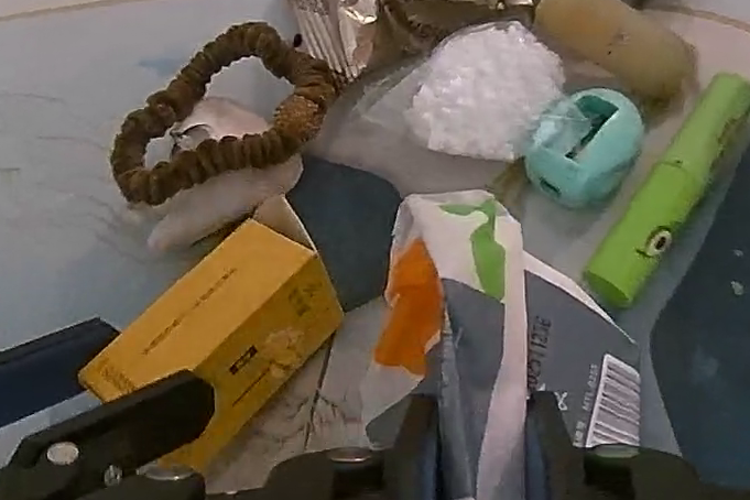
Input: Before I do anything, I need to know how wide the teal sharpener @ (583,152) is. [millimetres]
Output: Something like 30 millimetres.
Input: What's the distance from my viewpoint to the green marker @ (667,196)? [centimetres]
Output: Somewhere near 23.0 centimetres.
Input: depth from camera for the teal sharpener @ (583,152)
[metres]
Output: It's 0.241 metres away.
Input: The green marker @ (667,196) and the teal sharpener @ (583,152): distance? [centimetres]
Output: roughly 2.9 centimetres
